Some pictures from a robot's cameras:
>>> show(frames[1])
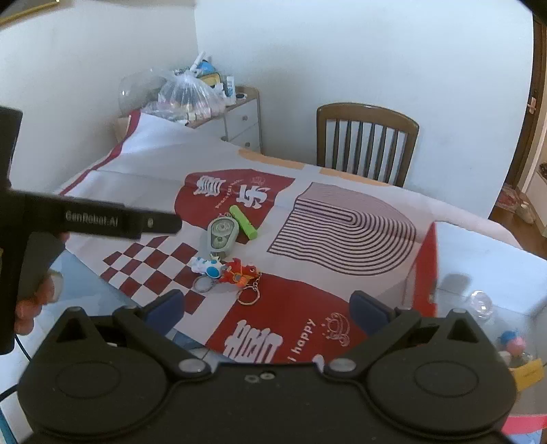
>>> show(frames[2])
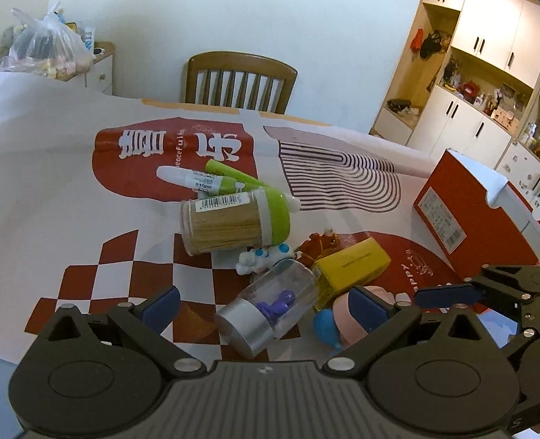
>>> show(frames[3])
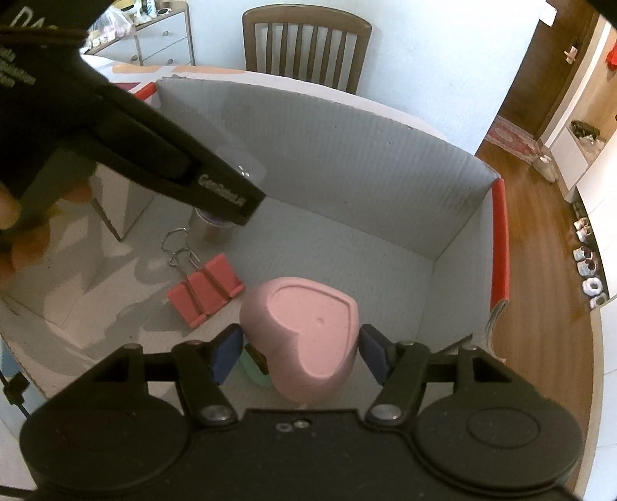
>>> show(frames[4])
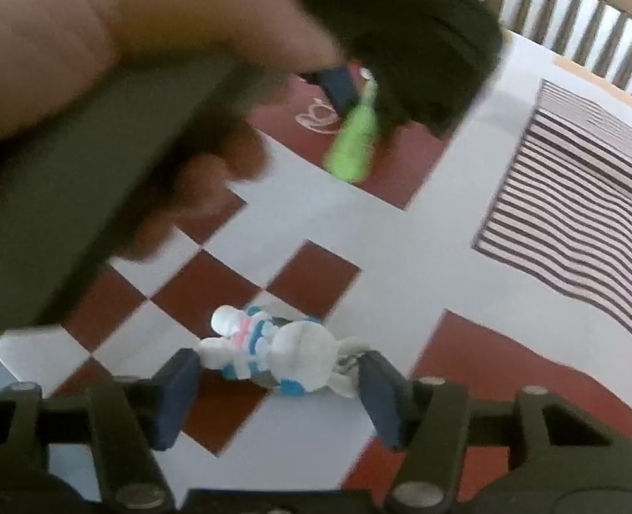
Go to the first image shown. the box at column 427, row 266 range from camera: 23.6 cm
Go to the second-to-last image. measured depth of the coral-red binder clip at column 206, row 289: 19.6 cm
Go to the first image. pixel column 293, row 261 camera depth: 36.7 cm
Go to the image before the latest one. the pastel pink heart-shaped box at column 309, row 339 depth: 12.4 cm
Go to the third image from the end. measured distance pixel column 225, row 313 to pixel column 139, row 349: 8.6 cm
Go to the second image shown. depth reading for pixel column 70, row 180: 23.5 cm
